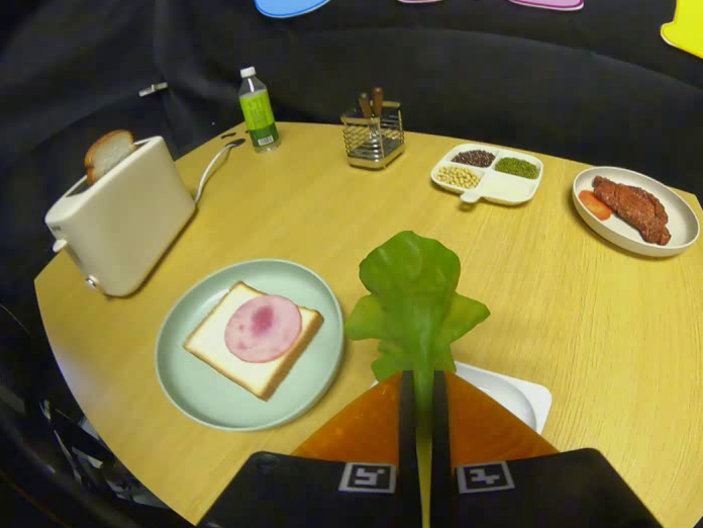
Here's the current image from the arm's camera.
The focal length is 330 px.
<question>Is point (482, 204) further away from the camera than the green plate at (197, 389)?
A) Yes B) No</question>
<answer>A</answer>
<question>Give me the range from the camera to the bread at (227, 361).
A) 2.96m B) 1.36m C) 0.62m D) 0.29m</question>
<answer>D</answer>
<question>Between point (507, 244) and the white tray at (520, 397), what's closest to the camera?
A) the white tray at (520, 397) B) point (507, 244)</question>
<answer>A</answer>
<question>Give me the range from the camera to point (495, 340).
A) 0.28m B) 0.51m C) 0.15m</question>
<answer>A</answer>
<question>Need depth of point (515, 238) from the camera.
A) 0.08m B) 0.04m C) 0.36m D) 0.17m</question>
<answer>C</answer>
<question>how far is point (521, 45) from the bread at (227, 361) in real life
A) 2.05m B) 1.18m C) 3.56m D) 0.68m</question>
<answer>D</answer>
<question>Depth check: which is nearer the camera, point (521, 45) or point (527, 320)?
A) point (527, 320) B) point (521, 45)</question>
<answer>A</answer>
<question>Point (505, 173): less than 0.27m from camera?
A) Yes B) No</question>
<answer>B</answer>
